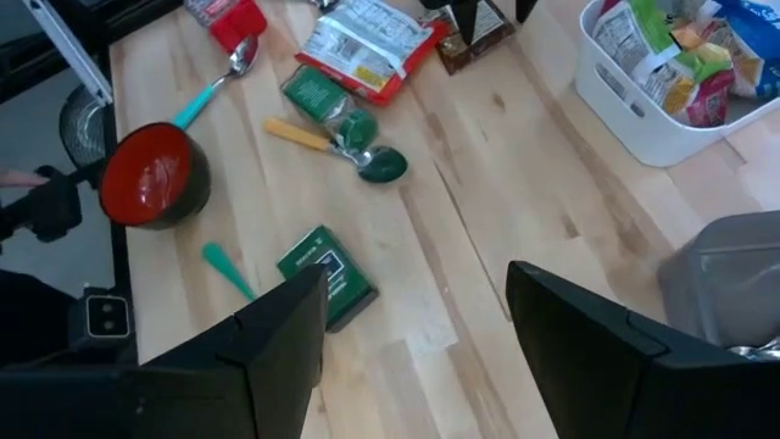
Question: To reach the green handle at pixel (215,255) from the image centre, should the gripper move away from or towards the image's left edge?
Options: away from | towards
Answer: towards

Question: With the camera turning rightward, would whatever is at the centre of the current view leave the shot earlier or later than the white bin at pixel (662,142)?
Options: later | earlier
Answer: earlier

